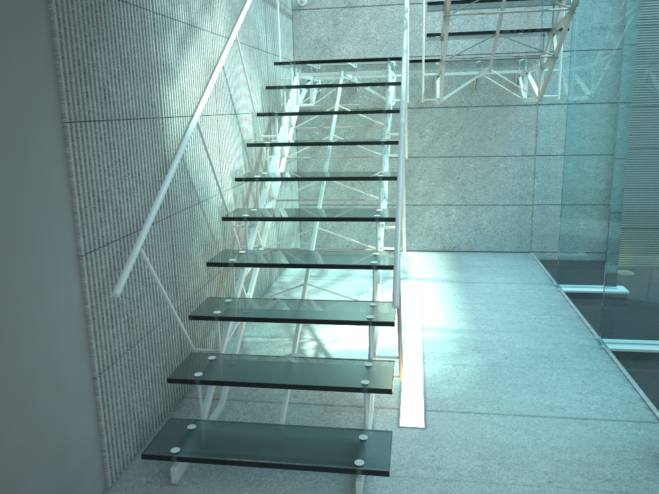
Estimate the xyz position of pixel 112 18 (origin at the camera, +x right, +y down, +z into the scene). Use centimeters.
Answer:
(-73, -70, 191)

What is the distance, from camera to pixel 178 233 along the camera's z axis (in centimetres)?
246

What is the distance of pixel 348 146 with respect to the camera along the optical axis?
4.82m

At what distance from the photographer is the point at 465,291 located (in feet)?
12.6

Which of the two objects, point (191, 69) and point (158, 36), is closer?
point (158, 36)

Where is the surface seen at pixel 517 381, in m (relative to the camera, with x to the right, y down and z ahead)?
(0.85, 0.70, 2.58)

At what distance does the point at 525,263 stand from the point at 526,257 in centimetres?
19

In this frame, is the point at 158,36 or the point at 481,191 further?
the point at 481,191

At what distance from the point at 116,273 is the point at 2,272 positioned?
525mm

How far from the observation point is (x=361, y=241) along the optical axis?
16.3 feet

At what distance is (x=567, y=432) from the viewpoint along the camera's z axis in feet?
7.13

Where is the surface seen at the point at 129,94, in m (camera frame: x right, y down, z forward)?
(-0.71, -0.47, 2.03)

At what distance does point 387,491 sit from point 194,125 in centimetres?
157

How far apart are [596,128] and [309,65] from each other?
182 centimetres

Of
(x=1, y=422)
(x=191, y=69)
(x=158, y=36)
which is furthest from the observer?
(x=191, y=69)

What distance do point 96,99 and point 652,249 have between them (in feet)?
7.11

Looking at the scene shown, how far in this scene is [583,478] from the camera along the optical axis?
1905 millimetres

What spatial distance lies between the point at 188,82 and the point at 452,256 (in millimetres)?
2864

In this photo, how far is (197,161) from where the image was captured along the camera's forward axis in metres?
2.67

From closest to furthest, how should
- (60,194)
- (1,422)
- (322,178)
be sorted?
(1,422), (60,194), (322,178)

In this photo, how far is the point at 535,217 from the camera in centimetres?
458

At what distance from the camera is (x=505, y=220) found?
15.6ft

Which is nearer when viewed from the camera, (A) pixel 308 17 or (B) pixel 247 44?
(B) pixel 247 44
